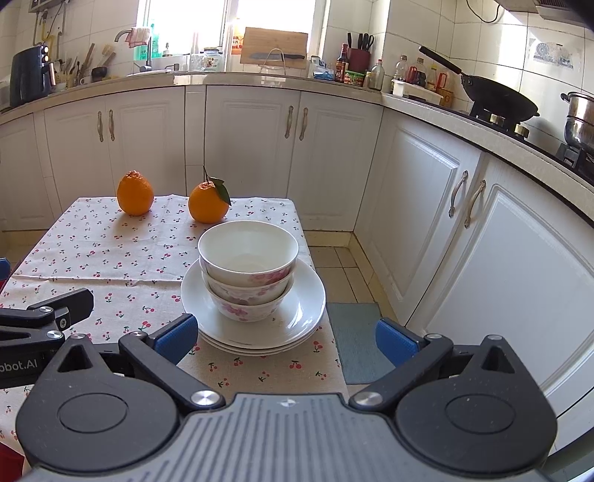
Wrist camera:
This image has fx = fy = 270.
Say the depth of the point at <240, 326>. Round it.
12 in

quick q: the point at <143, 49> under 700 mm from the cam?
Nope

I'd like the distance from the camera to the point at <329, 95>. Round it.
39 in

